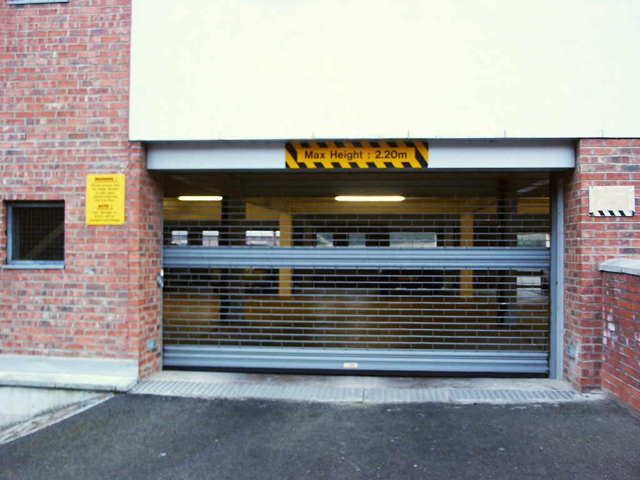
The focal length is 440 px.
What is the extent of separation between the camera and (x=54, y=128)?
5.23m

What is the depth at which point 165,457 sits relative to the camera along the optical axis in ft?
11.5

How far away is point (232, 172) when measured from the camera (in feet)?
18.2

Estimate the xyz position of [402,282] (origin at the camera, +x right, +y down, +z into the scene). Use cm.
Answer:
(103, 54, 557)

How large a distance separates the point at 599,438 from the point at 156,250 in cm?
497

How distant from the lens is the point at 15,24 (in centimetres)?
531

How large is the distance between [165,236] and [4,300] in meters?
1.99

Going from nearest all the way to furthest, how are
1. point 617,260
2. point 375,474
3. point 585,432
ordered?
1. point 375,474
2. point 585,432
3. point 617,260

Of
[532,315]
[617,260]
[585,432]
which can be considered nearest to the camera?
[585,432]

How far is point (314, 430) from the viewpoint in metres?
3.93

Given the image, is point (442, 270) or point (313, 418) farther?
point (442, 270)

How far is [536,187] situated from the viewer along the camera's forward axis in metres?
5.47

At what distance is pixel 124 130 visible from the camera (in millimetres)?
5156

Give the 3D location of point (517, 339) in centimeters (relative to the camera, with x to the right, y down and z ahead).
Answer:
(241, 121, 542)

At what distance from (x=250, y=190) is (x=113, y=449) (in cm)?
329

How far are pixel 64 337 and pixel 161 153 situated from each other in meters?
2.46

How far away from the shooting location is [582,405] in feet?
14.4

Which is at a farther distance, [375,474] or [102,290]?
[102,290]

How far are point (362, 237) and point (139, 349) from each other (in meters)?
2.97

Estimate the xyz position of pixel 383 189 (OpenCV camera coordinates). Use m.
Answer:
(0.81, -0.64, 5.67)

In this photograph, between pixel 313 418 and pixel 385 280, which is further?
pixel 385 280

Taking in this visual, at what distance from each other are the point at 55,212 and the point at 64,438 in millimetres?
2734

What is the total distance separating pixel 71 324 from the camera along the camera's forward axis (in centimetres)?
521
